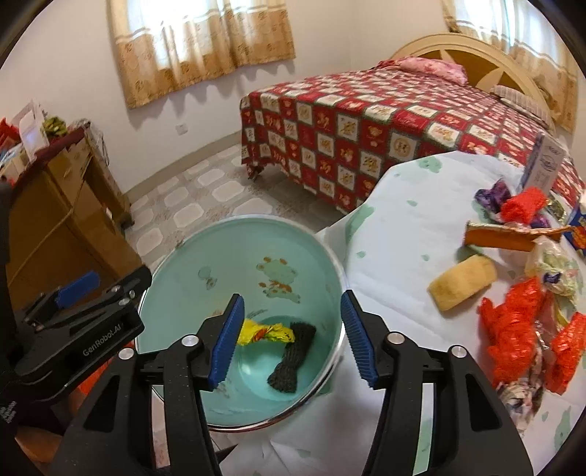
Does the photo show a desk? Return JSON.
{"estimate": true}
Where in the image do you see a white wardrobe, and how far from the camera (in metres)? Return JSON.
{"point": null, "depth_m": null}
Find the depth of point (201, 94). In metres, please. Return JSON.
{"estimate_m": 1.44}
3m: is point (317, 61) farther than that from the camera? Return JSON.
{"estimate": false}
